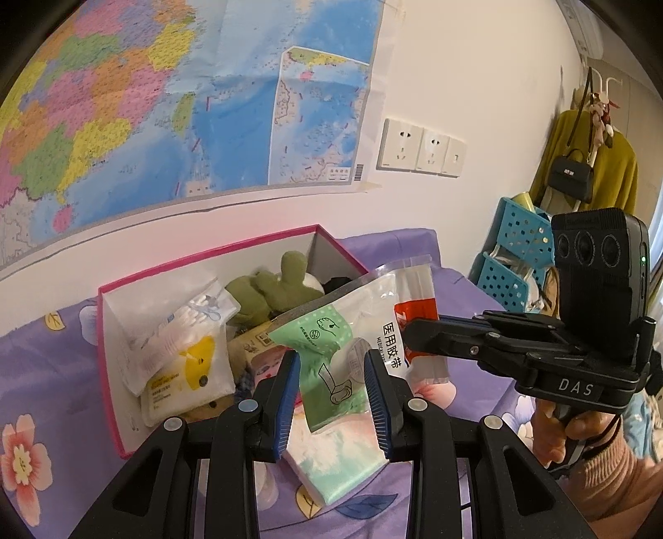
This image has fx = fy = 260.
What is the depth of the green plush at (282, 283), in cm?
27.1
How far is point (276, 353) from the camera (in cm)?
23.4
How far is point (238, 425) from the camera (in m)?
0.059
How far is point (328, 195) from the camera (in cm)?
35.0
